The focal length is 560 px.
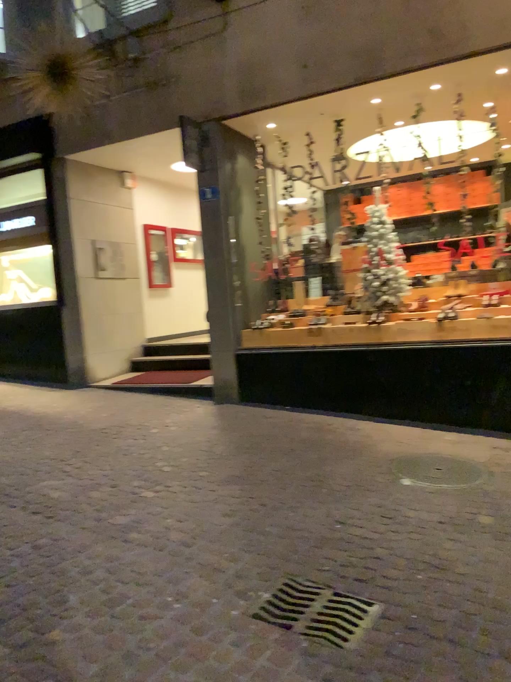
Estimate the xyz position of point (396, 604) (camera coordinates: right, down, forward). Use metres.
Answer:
(0.63, 1.20, 2.49)

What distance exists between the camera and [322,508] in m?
3.49

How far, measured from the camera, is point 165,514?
3.42m

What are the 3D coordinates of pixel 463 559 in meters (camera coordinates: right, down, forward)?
(1.06, 1.14, 2.86)

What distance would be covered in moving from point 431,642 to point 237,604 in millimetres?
824

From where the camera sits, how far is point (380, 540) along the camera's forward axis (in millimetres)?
3062

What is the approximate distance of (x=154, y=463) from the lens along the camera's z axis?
14.2 ft

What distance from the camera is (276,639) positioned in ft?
7.47

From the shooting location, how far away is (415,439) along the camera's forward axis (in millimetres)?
4945

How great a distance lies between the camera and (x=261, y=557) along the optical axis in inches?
115

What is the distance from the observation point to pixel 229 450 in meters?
4.66

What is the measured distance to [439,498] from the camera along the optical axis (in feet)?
11.9

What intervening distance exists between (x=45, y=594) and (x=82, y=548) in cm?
44

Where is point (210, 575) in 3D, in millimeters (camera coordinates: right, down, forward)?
(-214, 1174, 2740)

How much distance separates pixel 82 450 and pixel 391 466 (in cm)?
247
